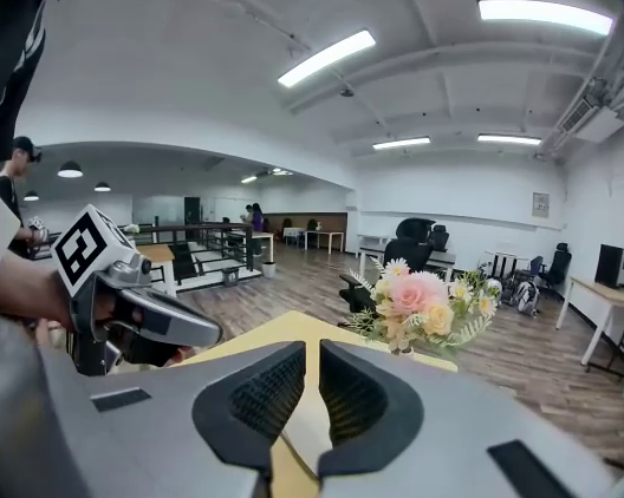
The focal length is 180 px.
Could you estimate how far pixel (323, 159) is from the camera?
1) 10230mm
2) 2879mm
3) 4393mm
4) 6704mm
3) 4393mm
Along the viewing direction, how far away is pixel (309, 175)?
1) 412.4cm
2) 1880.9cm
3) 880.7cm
1) 412.4cm
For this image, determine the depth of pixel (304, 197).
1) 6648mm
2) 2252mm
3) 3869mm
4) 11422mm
1) 6648mm
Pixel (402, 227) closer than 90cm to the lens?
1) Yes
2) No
2) No
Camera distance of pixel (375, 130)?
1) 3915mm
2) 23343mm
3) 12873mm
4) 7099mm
1) 3915mm
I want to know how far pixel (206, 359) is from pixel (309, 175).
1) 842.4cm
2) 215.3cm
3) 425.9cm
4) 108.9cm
3) 425.9cm
